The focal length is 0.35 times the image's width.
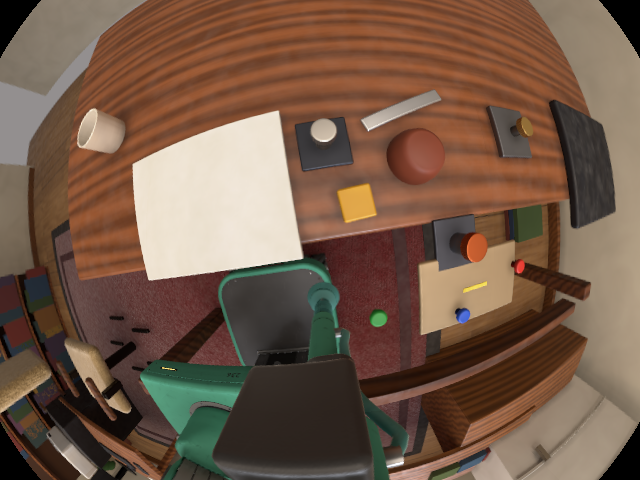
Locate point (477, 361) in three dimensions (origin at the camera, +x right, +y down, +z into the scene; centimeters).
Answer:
(44.1, 34.0, 44.5)

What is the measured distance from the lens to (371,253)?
1.072 meters

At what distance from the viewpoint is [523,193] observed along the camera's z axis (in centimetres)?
32.4

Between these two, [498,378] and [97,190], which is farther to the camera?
[498,378]

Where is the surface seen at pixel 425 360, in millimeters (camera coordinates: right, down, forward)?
(660, 754, 1139)

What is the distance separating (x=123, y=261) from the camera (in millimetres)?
354

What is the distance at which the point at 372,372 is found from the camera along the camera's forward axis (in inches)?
45.49

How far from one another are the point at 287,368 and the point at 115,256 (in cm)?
54.6

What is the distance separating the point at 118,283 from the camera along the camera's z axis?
1127 millimetres

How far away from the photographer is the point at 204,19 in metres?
0.286

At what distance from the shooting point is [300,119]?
1.049 feet

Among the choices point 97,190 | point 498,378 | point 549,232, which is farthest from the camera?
point 549,232

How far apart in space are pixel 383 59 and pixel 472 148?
23.2 centimetres

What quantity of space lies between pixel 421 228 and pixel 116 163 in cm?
122.3

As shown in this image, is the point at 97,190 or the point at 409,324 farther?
the point at 409,324

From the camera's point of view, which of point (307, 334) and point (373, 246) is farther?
point (373, 246)

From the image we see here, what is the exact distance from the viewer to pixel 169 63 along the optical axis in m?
0.301

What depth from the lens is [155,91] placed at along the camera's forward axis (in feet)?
1.017

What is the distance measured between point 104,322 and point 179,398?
6.101ft

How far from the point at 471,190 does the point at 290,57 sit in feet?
1.332

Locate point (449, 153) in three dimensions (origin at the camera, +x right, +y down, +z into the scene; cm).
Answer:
(22.6, -15.1, 32.1)

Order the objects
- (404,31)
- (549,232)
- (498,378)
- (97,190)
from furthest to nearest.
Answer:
(549,232) > (498,378) > (97,190) > (404,31)

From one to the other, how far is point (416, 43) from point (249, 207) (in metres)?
0.463
